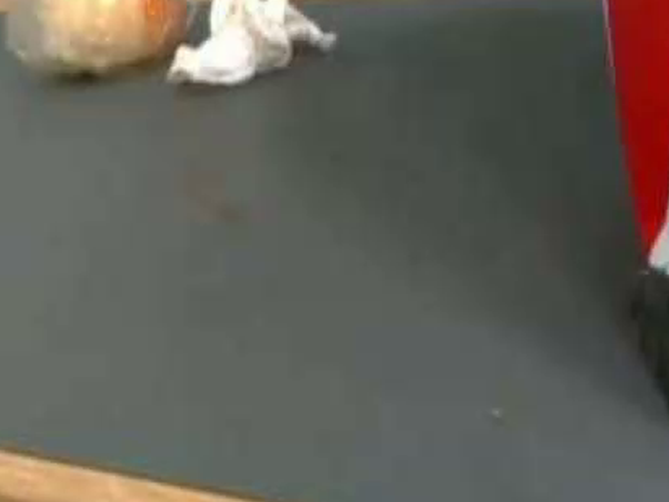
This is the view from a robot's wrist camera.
The 3D distance between the spot at pixel column 306, row 83 and the spot at pixel column 137, row 112 comes to 0.090 m.
The 3D distance between the spot at pixel column 629, row 30 and the spot at pixel column 590, row 25 comes to 0.246 m.
The 3D distance between the spot at pixel column 346, row 311 and the spot at pixel column 596, row 186 comes to 0.112 m.
The spot at pixel column 306, row 83 is at a depth of 0.423 m.
